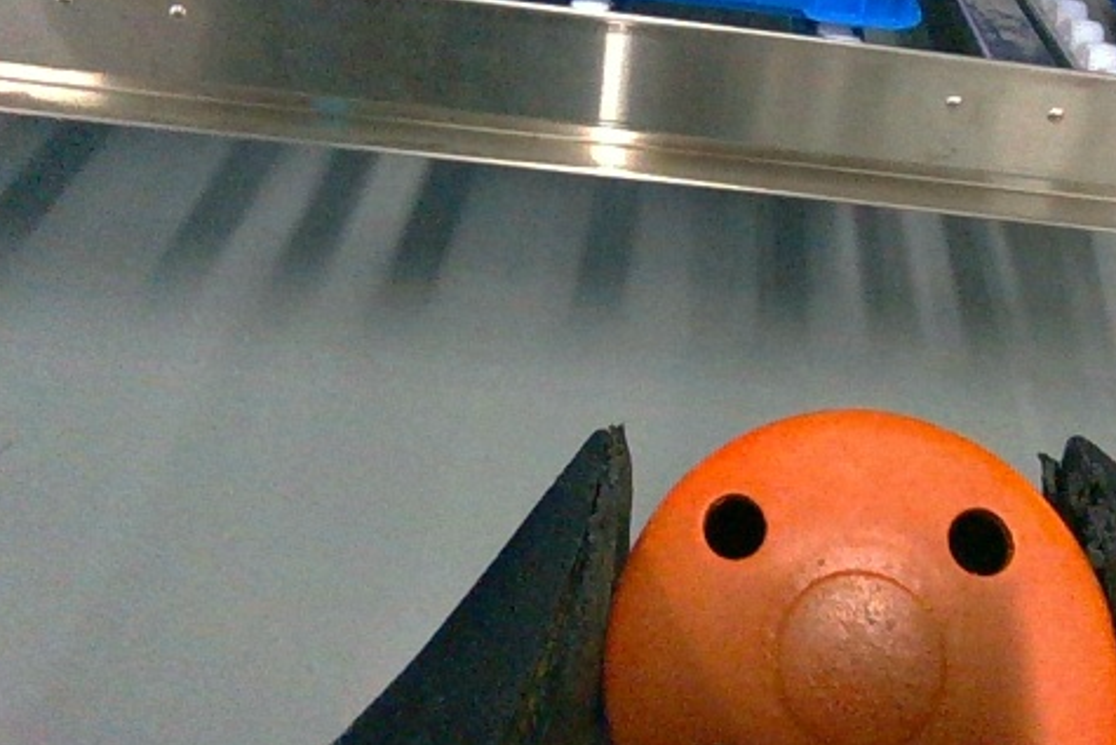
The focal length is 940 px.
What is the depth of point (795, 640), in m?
0.07
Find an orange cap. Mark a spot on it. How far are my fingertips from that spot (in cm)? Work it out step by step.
Where the fingertips would meet: at (782, 481), depth ≈ 10.1 cm
Orange cap: at (861, 621), depth ≈ 7.4 cm
Ahead = object depth - fingertip depth = 7.4 - 10.1 = -2.7 cm
Right of the fingertips ≈ 0.4 cm
Down from the fingertips ≈ 0.5 cm
Distance = √(ahead² + right² + down²) = √((-2.7)² + 0.4² + 0.5²) = 2.8 cm
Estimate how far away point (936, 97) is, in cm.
51.7
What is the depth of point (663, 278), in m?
0.89
